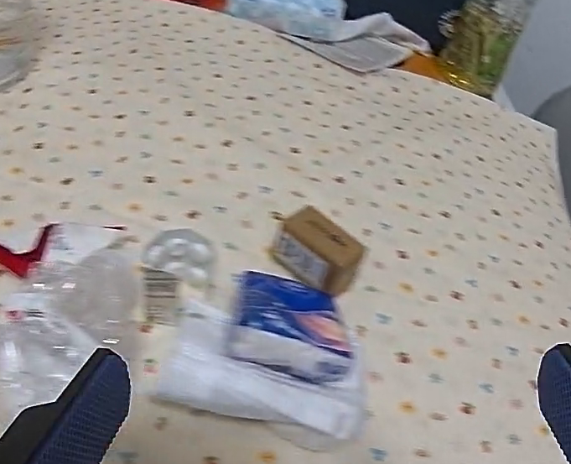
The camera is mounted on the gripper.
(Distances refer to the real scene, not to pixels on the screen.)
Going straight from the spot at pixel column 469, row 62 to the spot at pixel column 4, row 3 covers 21 inches.
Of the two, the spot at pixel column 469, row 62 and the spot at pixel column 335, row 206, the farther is the spot at pixel column 469, row 62.
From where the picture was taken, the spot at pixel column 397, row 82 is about 22 inches away.
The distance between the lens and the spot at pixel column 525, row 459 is 10 inches.
